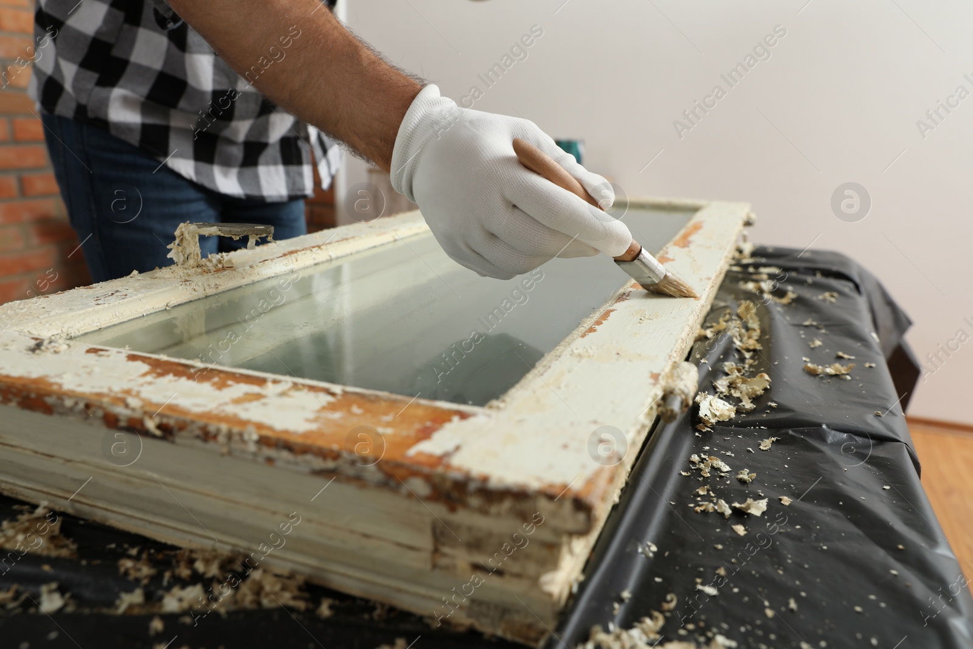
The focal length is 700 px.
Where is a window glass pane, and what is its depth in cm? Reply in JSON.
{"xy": [395, 319], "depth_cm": 49.1}
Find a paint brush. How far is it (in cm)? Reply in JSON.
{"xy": [632, 254], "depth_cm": 46.1}
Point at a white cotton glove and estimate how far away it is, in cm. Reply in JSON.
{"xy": [496, 191], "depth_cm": 44.4}
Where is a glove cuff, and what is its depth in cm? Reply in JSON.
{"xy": [418, 135], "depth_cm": 47.5}
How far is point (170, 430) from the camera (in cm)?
31.2
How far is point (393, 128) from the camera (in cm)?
49.2
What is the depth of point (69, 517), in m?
0.363
